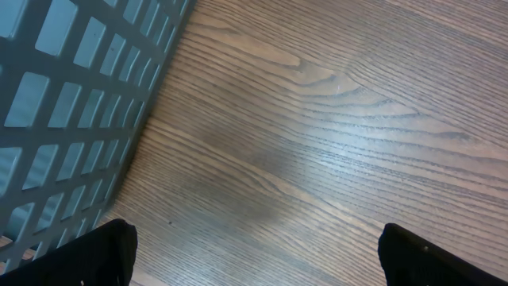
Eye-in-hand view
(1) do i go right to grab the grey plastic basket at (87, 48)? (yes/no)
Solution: no
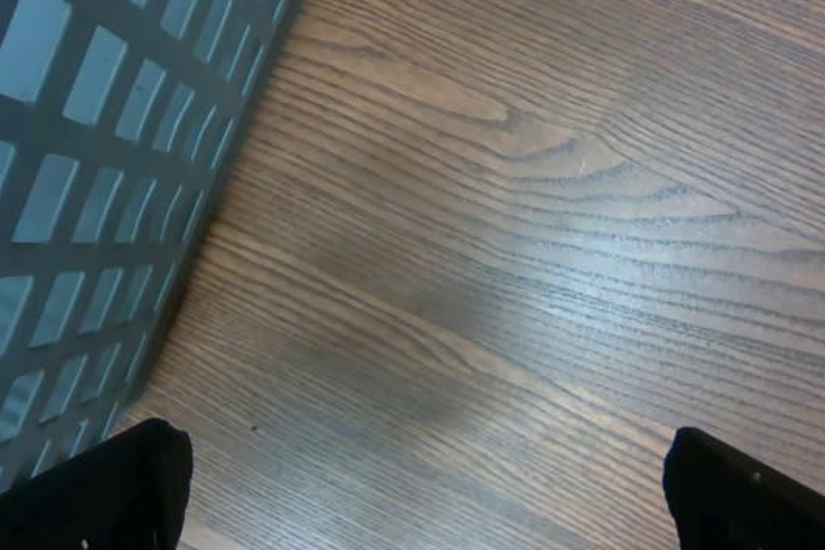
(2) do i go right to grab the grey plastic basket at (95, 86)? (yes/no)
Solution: no
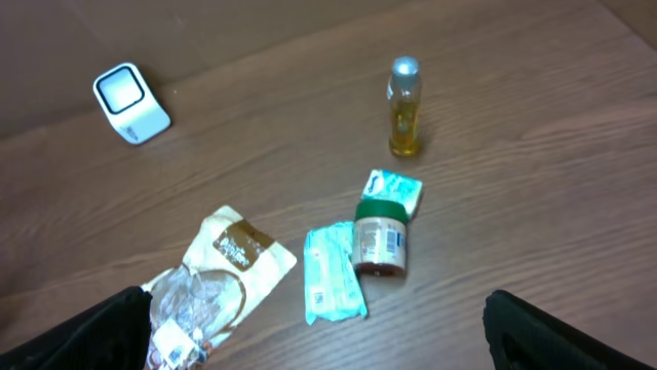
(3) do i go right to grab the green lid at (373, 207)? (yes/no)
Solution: yes
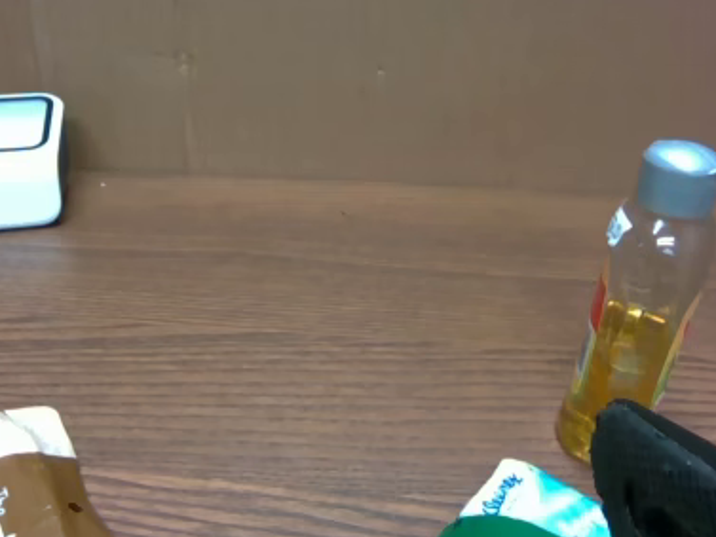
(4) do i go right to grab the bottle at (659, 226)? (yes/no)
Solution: yes
